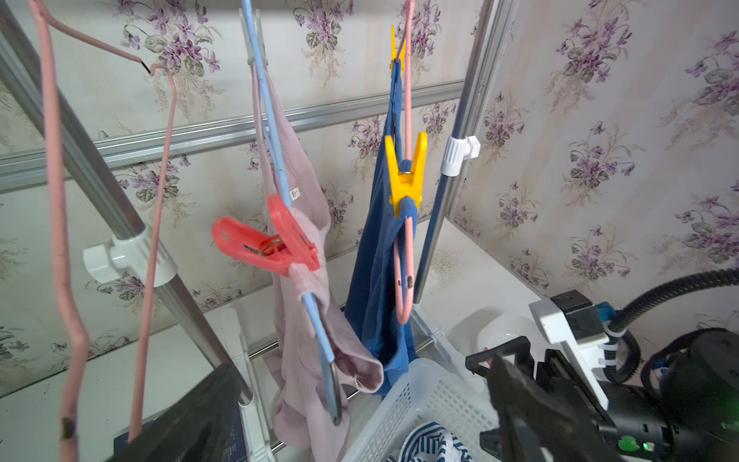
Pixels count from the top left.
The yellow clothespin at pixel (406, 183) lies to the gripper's right.
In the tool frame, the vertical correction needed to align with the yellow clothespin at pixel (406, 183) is 40 mm up.
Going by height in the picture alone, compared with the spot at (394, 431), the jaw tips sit higher.
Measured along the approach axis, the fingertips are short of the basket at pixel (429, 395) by 218 mm.
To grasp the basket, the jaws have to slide right.
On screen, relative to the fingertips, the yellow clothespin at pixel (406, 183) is higher.
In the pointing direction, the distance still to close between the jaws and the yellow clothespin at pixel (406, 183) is 86 mm.
